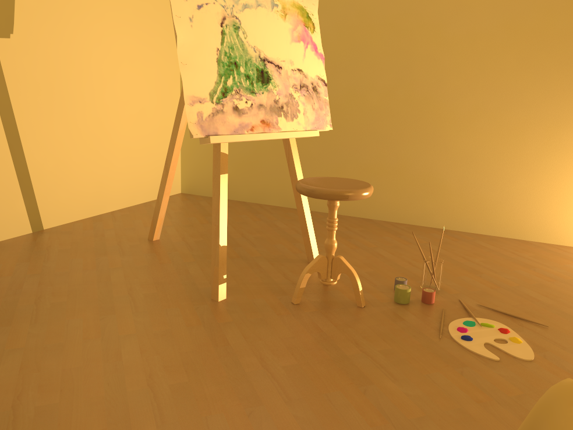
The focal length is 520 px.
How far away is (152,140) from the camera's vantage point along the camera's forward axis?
425 cm

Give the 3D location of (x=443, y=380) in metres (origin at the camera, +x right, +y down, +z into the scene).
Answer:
(0.54, 0.57, 1.77)

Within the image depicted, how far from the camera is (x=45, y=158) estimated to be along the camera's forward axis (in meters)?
3.31

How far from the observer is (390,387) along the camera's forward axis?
5.61ft

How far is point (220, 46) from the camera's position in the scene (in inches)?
90.7

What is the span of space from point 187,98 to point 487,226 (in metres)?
2.47

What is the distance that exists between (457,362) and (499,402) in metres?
0.26

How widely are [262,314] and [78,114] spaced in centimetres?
214

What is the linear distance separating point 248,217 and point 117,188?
1030 mm

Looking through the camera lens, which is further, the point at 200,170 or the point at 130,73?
the point at 200,170

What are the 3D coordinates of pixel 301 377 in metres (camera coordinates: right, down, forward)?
(0.05, 0.55, 1.75)

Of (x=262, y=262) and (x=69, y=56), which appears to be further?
(x=69, y=56)

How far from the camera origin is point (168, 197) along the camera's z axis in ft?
10.3

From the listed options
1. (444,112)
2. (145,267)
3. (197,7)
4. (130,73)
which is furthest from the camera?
(130,73)

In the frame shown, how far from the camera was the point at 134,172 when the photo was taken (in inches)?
162

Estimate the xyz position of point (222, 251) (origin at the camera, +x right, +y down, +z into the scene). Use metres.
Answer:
(-0.29, 0.17, 2.36)

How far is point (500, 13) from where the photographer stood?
11.1 feet

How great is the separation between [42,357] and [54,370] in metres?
0.11

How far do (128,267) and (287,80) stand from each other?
4.23 feet

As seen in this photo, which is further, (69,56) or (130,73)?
(130,73)

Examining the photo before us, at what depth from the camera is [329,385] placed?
1712 millimetres

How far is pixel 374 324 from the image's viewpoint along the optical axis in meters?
2.17

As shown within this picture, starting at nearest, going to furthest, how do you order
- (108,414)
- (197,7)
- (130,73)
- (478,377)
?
(108,414) → (478,377) → (197,7) → (130,73)
